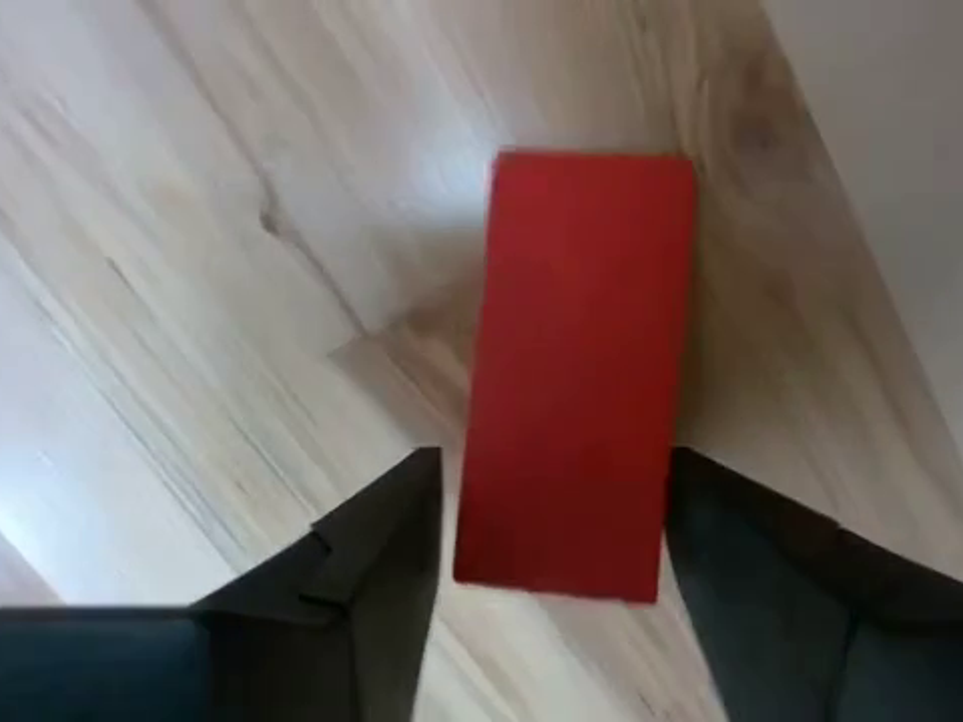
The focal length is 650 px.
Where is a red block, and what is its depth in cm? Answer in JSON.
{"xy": [592, 213], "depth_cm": 9.1}
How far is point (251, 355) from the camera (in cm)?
11.6
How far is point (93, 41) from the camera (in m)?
0.100
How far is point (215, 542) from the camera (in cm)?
13.2
